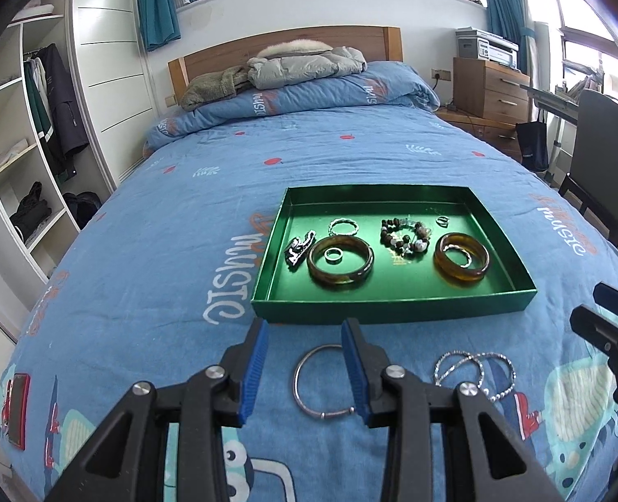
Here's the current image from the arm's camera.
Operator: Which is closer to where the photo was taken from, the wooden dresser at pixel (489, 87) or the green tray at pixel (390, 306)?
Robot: the green tray
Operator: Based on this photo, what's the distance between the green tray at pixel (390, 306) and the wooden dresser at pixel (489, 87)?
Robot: approx. 179.3 centimeters
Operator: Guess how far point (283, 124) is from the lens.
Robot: approx. 90.7 centimeters
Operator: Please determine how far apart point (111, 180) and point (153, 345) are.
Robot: approx. 133.8 centimeters
